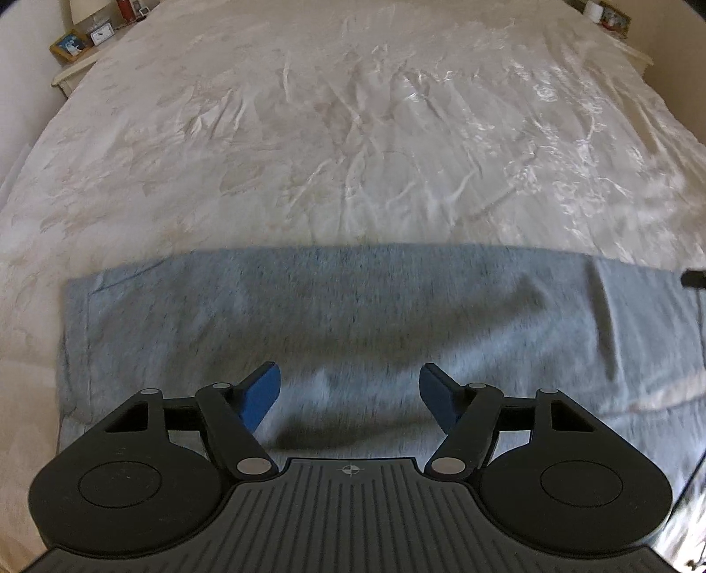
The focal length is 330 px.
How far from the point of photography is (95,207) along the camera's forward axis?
1.080ft

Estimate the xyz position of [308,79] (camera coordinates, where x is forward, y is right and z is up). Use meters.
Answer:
(0.404, -0.069, 0.318)

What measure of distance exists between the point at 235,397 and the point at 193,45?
30.51 inches

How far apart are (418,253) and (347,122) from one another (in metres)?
0.199

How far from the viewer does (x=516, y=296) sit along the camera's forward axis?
0.275m

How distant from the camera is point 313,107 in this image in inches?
14.77

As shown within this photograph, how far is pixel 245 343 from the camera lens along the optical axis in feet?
0.856

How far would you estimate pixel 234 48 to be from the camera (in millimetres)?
468

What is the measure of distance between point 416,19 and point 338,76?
312 millimetres

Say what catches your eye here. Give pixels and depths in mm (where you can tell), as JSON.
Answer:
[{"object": "cream bedspread", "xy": [354, 133], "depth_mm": 353}, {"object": "nightstand", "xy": [84, 61]}]

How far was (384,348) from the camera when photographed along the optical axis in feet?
0.851

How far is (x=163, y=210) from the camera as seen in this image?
318 millimetres

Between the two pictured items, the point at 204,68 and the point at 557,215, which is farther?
the point at 204,68

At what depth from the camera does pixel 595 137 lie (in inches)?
14.54

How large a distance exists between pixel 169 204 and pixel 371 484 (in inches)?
14.49

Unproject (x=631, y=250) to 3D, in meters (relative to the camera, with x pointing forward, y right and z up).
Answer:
(0.297, 0.338, 0.057)

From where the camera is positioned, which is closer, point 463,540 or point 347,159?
point 463,540

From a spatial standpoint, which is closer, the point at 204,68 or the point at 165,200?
the point at 165,200
